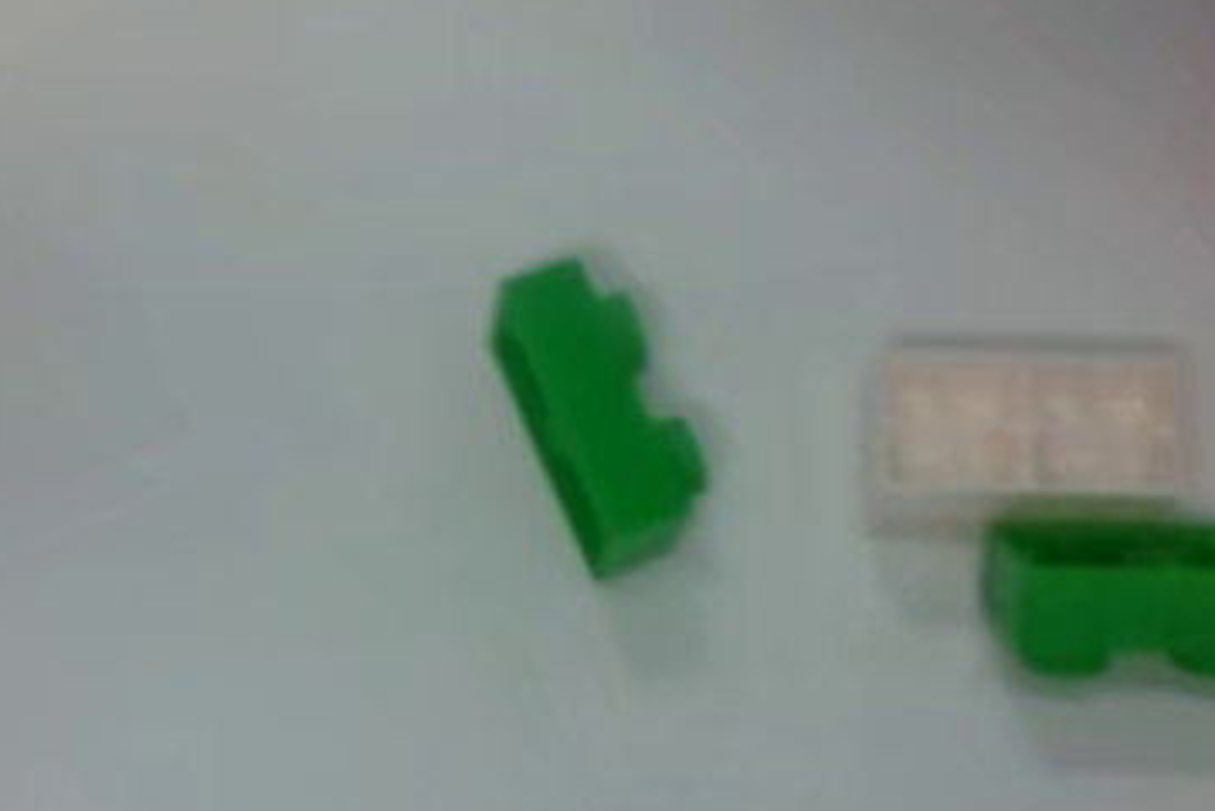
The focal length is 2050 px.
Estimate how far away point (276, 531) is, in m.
0.228
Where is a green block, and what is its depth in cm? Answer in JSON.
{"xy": [629, 476], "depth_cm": 21.7}
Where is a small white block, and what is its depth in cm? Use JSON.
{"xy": [982, 429], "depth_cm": 22.6}
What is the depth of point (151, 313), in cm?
23.5
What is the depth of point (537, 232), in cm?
23.8
